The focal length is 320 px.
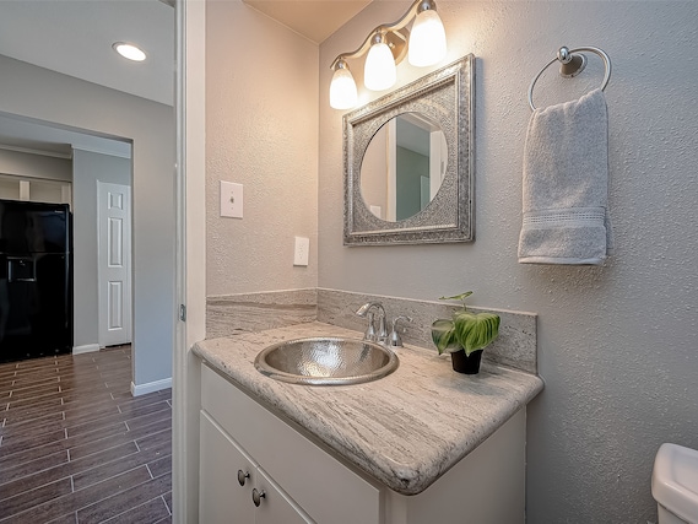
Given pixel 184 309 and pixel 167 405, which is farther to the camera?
pixel 167 405

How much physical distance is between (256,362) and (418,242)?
0.62m

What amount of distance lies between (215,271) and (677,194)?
1235 millimetres

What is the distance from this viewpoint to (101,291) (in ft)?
11.7

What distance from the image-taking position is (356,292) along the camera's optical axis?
4.25 ft

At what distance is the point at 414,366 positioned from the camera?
0.89 metres

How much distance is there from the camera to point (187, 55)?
1.06m

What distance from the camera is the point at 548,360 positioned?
82cm

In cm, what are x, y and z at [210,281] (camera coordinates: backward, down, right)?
(-114, 7, -50)

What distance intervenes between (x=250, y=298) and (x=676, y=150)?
122 cm

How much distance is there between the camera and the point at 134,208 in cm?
244

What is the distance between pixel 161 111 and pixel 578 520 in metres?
3.26

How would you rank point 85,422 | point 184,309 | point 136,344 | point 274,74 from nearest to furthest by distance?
point 184,309, point 274,74, point 85,422, point 136,344

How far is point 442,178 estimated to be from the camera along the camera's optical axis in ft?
3.36

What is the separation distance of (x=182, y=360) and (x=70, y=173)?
4.19 metres

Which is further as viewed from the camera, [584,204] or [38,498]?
[38,498]

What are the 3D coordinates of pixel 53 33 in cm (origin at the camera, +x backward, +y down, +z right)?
(-172, -127, -165)

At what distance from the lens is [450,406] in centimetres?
65

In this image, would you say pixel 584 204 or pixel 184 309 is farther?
pixel 184 309

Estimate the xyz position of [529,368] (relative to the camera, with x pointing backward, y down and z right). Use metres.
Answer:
(-0.84, 0.27, 0.45)

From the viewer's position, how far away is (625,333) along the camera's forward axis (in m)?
0.72

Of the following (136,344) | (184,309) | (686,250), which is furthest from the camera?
(136,344)

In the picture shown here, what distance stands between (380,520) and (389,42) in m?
1.30
